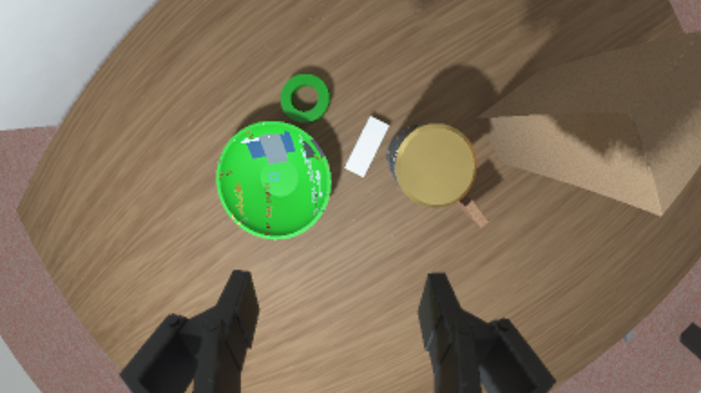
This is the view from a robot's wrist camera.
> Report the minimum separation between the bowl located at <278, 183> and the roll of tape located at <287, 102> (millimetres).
13
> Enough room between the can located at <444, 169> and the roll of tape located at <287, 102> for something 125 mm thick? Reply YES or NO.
NO
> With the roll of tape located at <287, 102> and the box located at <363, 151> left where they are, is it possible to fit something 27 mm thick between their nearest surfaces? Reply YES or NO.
YES
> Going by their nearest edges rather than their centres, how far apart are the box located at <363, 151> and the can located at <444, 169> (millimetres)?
10
